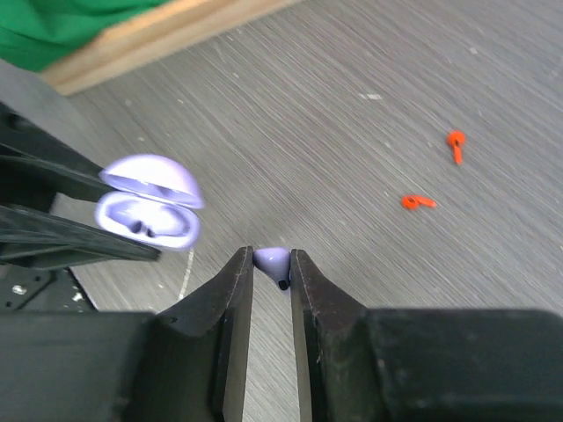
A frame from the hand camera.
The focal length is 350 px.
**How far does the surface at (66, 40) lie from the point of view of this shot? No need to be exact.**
14 in.

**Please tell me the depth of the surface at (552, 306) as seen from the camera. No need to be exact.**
12 in.

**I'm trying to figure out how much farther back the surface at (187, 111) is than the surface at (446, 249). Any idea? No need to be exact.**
3 in.

